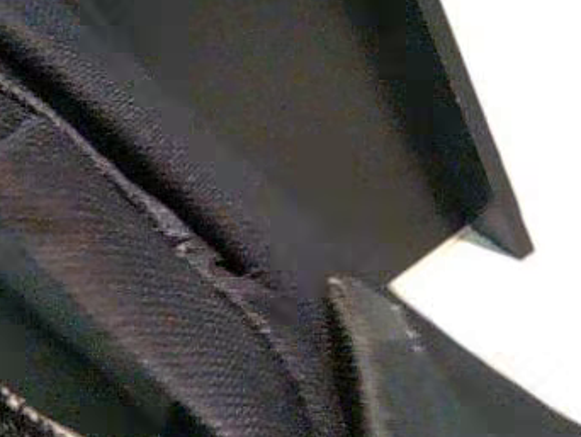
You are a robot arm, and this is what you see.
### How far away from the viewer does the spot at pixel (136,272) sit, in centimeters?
8.5

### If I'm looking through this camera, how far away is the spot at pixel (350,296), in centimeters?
9.2

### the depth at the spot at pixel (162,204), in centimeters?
8.9

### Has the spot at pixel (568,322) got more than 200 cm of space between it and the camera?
No

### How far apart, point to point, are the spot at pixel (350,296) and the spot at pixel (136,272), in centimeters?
2.8

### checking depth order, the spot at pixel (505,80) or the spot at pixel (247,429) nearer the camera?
spot at pixel (247,429)

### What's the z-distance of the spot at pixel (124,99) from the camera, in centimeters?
8.4

